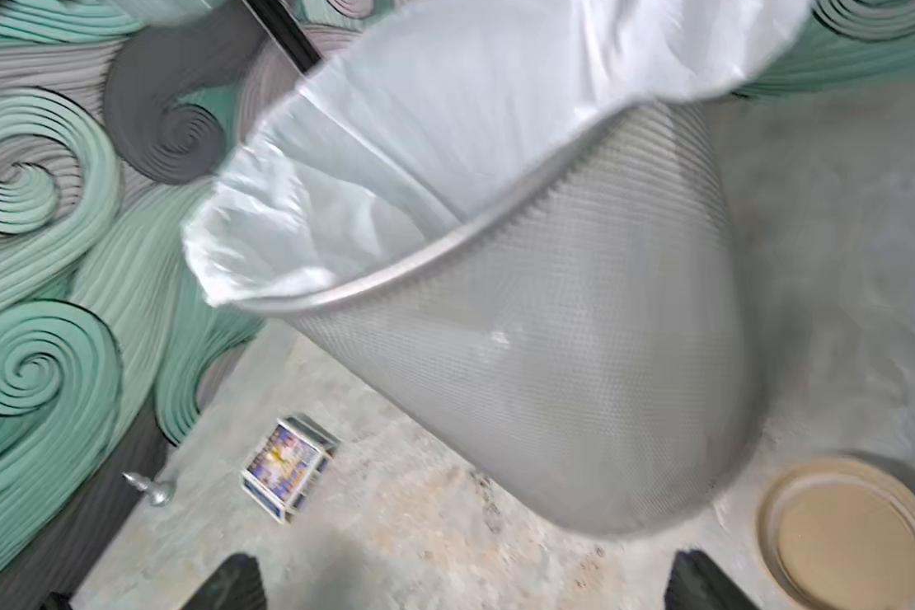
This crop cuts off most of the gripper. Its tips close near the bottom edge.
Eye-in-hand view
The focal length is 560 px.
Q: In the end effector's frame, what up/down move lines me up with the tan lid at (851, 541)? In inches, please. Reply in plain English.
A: The up/down move of the end effector in its own frame that lines it up with the tan lid at (851, 541) is 6.8 inches down.
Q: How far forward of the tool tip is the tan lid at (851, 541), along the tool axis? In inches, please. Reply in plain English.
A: Projected onto the approach axis, the distance from the fingertips to the tan lid at (851, 541) comes to 5.9 inches.
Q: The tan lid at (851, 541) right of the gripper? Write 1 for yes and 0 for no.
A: 1
